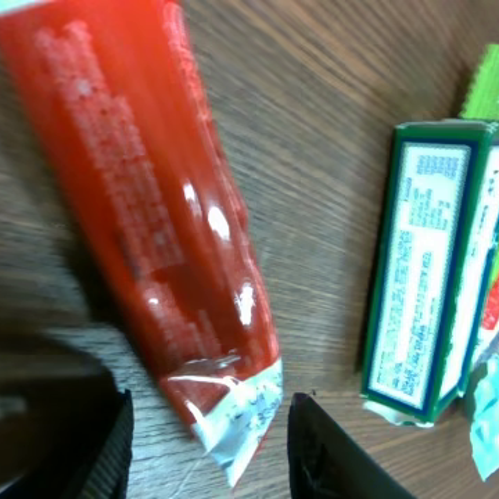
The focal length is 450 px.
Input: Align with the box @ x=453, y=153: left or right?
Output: right
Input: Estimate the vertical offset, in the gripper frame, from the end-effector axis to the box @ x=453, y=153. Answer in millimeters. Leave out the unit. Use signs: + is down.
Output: -44
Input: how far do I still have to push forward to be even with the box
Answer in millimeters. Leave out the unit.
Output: 52
